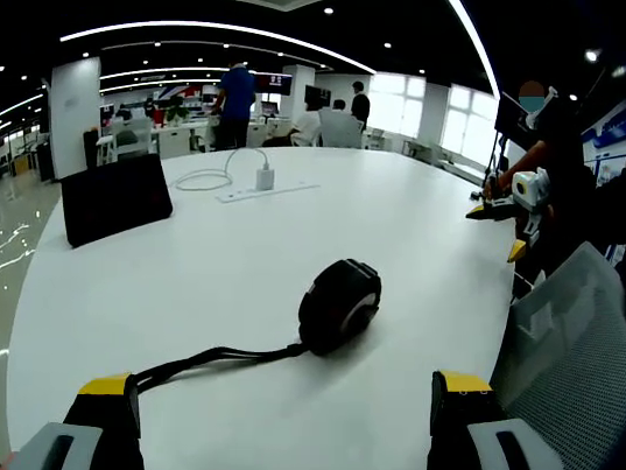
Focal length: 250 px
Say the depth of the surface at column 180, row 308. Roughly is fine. In this image, the depth of the surface at column 180, row 308 is roughly 0.25 m.
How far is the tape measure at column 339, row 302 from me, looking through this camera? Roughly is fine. The camera is separated from the tape measure at column 339, row 302 by 0.20 m.
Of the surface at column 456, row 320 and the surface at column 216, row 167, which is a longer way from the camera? Looking at the surface at column 456, row 320 and the surface at column 216, row 167, the one further back is the surface at column 216, row 167.
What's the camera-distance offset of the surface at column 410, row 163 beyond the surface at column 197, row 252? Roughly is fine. In this image, the surface at column 410, row 163 is behind the surface at column 197, row 252 by roughly 1.27 m.
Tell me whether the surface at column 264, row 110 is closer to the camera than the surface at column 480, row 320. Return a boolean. false
